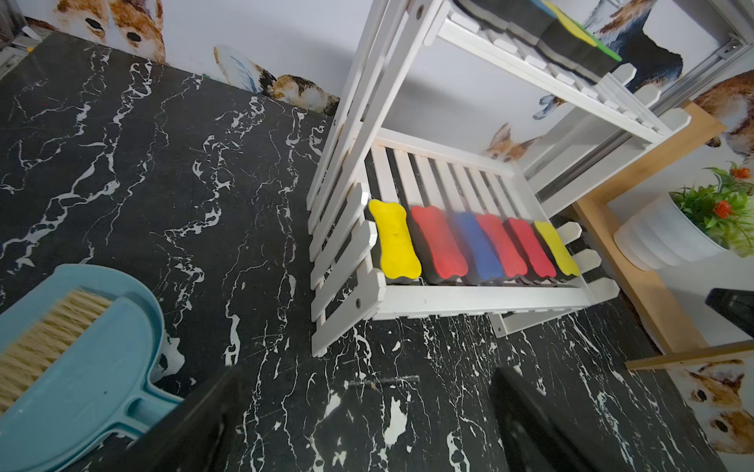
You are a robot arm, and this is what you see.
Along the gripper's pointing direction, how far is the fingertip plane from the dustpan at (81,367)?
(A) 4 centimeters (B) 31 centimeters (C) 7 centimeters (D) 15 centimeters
(C)
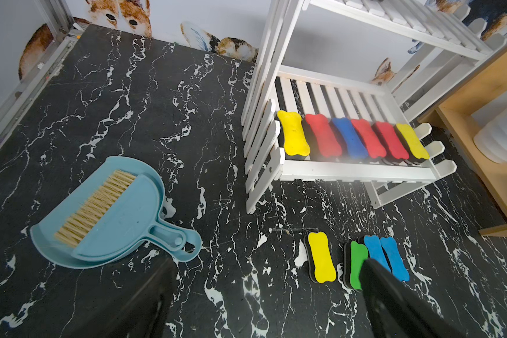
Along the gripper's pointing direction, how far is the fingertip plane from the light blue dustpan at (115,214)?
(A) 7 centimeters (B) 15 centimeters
(B)
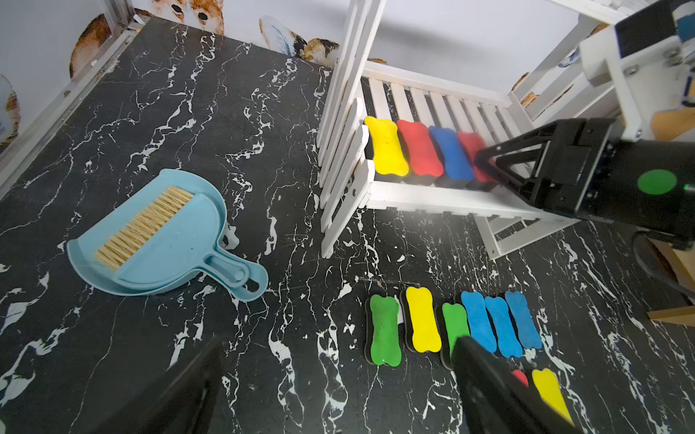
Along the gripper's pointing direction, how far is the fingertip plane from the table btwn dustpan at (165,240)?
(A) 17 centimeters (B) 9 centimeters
(A)
